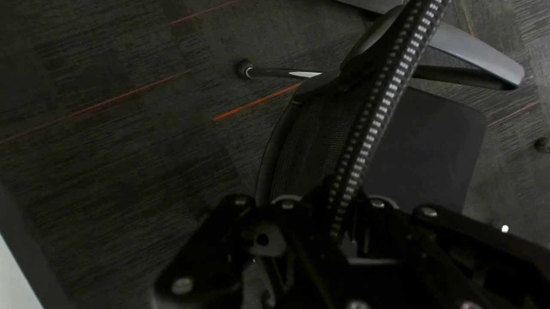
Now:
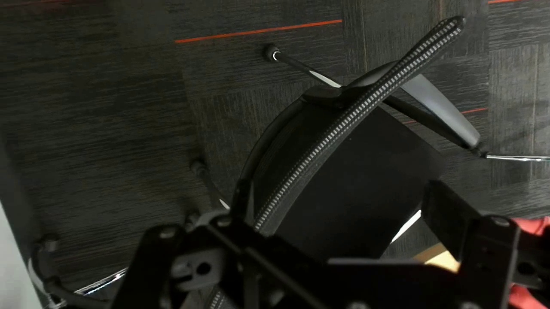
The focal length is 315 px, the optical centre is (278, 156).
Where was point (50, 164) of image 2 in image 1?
[108, 282]
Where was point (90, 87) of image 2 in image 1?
[136, 188]
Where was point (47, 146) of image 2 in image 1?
[102, 263]
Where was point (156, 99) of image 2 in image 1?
[206, 183]
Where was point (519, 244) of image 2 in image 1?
on the gripper
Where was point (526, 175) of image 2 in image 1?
out of view
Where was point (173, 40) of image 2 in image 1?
[211, 117]
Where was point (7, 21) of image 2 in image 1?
[40, 144]
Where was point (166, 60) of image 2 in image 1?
[207, 140]
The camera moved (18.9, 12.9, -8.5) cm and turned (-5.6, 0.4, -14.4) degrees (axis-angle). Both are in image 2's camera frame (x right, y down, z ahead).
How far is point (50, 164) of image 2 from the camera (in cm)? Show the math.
Match in image 1: (108, 282)
Lens distortion: small
Without the rotation = (108, 282) rotated by (5.6, -0.4, 14.4) degrees = (88, 204)
Parallax in y = 204 - 164 = 40 px
Pixels from centre = 204 - 156 = 48 px
Depth = (focal length * move down - pixels from centre * move ahead) / parallax = (315 * 12.9 - 48 * (-8.5)) / 40 = (4063.5 - (-408)) / 40 = 4471.5 / 40 = 111.8 cm
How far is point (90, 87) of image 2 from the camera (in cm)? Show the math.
Match in image 1: (136, 188)
Lens distortion: small
Without the rotation = (136, 188) rotated by (5.6, -0.4, 14.4) degrees = (134, 121)
Parallax in x = 134 - 90 = 44 px
Pixels from centre = 134 - 278 = -144 px
Depth = (focal length * move right - pixels from centre * move ahead) / parallax = (315 * 18.9 - (-144) * (-8.5)) / 44 = (5953.5 - 1224) / 44 = 4729.5 / 44 = 107.5 cm
